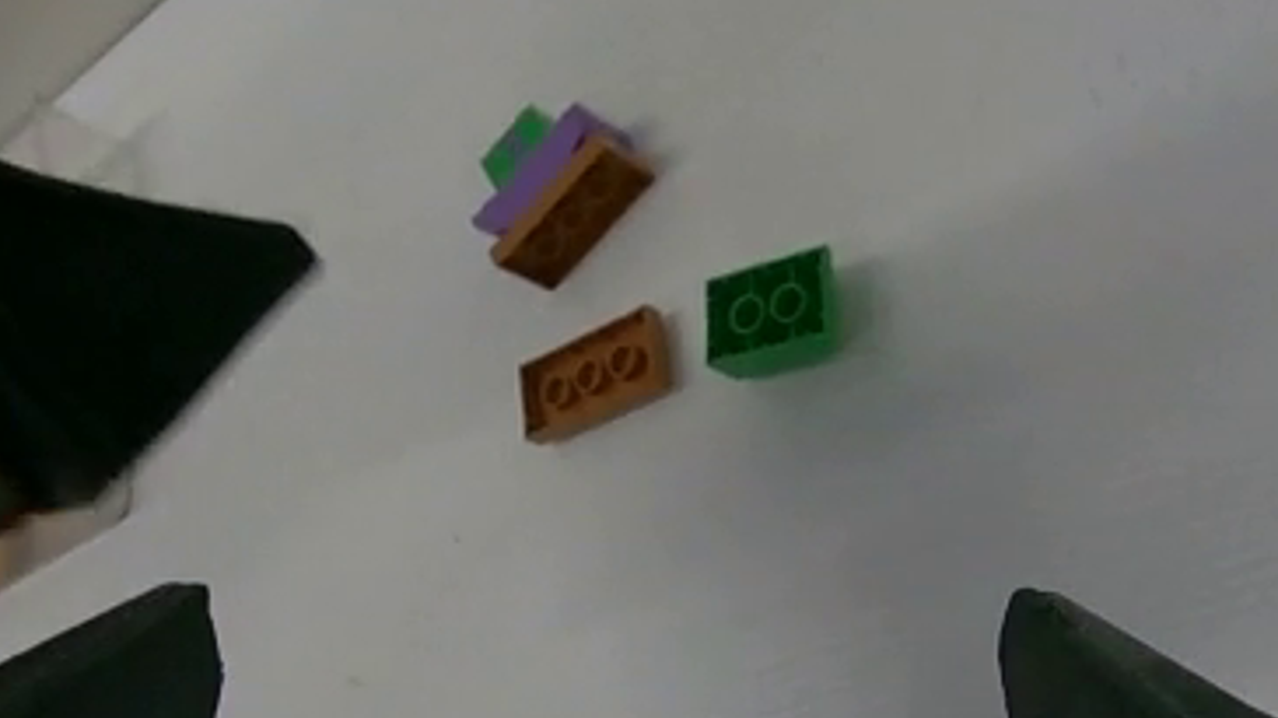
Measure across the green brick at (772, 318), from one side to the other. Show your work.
Physical size ≈ 3.5 cm
Edges: (760, 269), (784, 367)
Size in the image = √((784 - 760)² + (367 - 269)²) = 101 px
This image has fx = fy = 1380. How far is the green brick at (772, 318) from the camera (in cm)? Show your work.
Distance from the camera = focal length · physical size / size in the image = 1380 · 3.5 / 101 = 47.8 cm
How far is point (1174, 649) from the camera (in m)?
0.365
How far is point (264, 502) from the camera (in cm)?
63.3
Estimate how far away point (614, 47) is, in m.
0.558
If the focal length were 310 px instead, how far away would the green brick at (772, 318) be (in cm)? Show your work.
Distance from the camera = focal length · physical size / size in the image = 310 · 3.5 / 101 = 10.7 cm
